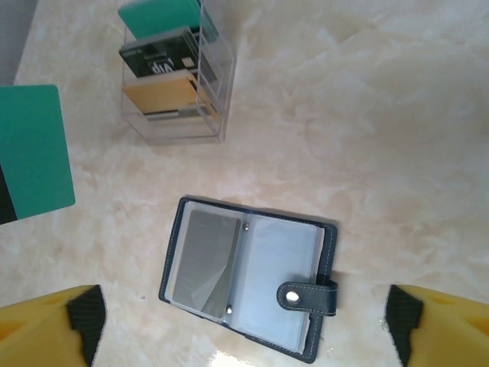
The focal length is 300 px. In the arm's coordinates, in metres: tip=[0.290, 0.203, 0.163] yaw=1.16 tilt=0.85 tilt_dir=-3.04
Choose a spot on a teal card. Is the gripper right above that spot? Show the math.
Teal card: pixel (30, 150)
Going straight down, the gripper lands at: (344, 280)
Error right in the image ~ -0.137 m
Error up in the image ~ 0.074 m
Image right, in the arm's axes = (cos(yaw), sin(yaw)) = (cos(1.16), sin(1.16)) = (0.399, 0.917)
Image up, in the arm's axes = (-sin(yaw), cos(yaw)) = (-0.917, 0.399)
Move = error right * image right + error up * image up = -0.137 * (0.399, 0.917) + 0.074 * (-0.917, 0.399) = (-0.123, -0.096) m
Target = tip + move = (0.290, 0.203) + (-0.123, -0.096) = (0.167, 0.107) m
Length of the move = sqrt((-0.123)**2 + (-0.096)**2) = 0.156 m
Lined up (within 0.02 m)? 0.156 >= 0.02, so no
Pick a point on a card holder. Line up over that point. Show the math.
Card holder: pixel (248, 278)
Going straight down, the gripper lands at: (344, 280)
Error right in the image ~ -0.075 m
Error up in the image ~ 0.000 m
Image right, in the arm's axes = (cos(yaw), sin(yaw)) = (cos(1.16), sin(1.16)) = (0.399, 0.917)
Image up, in the arm's axes = (-sin(yaw), cos(yaw)) = (-0.917, 0.399)
Move = error right * image right + error up * image up = -0.075 * (0.399, 0.917) + 0.000 * (-0.917, 0.399) = (-0.030, -0.069) m
Target = tip + move = (0.290, 0.203) + (-0.030, -0.069) = (0.260, 0.134) m
Length of the move = sqrt((-0.030)**2 + (-0.069)**2) = 0.075 m
Already lined up (within 0.02 m)? 0.075 >= 0.02, so no
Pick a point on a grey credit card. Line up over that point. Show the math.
Grey credit card: pixel (202, 259)
Going straight down, the gripper lands at: (344, 280)
Error right in the image ~ -0.120 m
Error up in the image ~ 0.017 m
Image right, in the arm's axes = (cos(yaw), sin(yaw)) = (cos(1.16), sin(1.16)) = (0.399, 0.917)
Image up, in the arm's axes = (-sin(yaw), cos(yaw)) = (-0.917, 0.399)
Move = error right * image right + error up * image up = -0.120 * (0.399, 0.917) + 0.017 * (-0.917, 0.399) = (-0.063, -0.103) m
Target = tip + move = (0.290, 0.203) + (-0.063, -0.103) = (0.227, 0.100) m
Length of the move = sqrt((-0.063)**2 + (-0.103)**2) = 0.121 m
Already lined up (within 0.02 m)? 0.121 >= 0.02, so no
